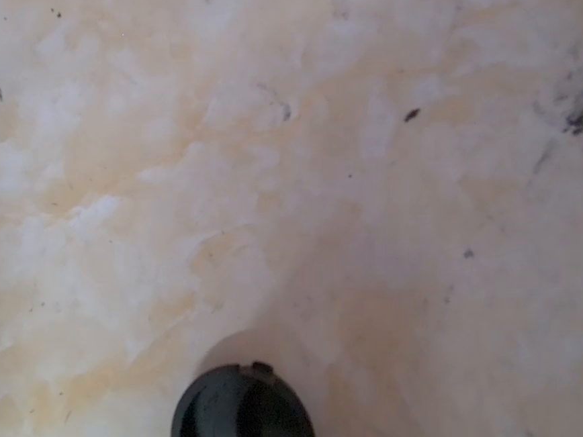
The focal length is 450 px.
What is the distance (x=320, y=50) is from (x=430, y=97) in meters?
0.030

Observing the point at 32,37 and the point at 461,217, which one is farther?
the point at 32,37

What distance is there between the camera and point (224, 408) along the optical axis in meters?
0.109

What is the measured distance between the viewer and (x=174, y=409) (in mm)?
120

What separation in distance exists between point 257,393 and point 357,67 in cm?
8.1

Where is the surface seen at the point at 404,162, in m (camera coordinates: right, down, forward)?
(0.027, -0.013, 0.116)

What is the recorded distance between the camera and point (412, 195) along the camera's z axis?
4.54 inches

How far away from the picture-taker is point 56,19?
0.135 metres

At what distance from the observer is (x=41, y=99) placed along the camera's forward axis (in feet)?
0.437

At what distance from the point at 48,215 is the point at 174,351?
0.183 ft

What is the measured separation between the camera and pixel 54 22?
0.135 m

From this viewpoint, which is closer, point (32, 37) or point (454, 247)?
point (454, 247)

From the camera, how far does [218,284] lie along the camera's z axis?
121 millimetres

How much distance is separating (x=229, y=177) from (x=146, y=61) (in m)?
0.041

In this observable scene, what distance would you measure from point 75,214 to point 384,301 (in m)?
0.091

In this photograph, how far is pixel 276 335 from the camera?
0.385ft

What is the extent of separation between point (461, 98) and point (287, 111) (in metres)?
0.042

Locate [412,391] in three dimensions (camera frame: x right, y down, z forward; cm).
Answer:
(2.9, 3.9, 11.2)

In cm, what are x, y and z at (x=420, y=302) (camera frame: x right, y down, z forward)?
(3.0, 1.9, 11.3)

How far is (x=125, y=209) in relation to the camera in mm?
126
